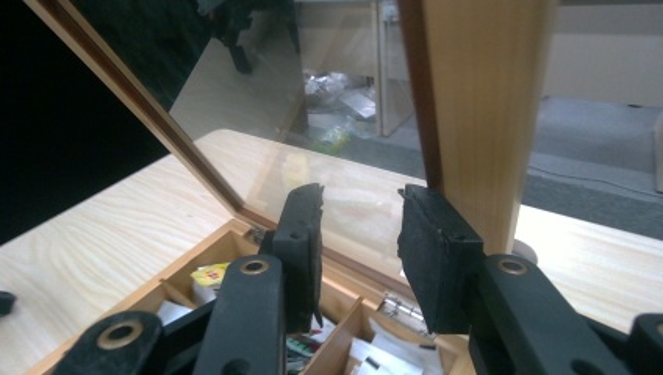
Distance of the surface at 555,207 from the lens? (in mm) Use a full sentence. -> Looking through the camera, the surface at 555,207 is about 1251 millimeters away.
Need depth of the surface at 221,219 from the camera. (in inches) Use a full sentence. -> Seen from the camera, the surface at 221,219 lies at a depth of 17.0 inches.
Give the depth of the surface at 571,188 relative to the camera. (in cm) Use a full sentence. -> From where the picture was taken, the surface at 571,188 is about 132.3 centimeters away.
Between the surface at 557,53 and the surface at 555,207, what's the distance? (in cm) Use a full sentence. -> The segment joining the surface at 557,53 and the surface at 555,207 has a length of 56.1 centimeters.
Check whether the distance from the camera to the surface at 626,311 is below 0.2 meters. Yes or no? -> No
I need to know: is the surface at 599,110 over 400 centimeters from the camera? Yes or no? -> No
